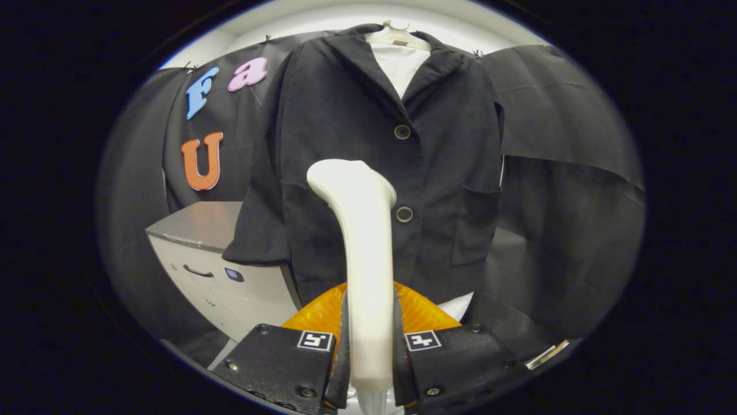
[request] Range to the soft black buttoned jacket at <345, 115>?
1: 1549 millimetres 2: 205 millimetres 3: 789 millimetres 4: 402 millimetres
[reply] 2
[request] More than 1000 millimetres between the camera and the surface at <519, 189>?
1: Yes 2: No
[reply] 2
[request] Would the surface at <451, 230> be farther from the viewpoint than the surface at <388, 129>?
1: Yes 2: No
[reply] 1
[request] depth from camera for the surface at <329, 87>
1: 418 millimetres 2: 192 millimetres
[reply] 2
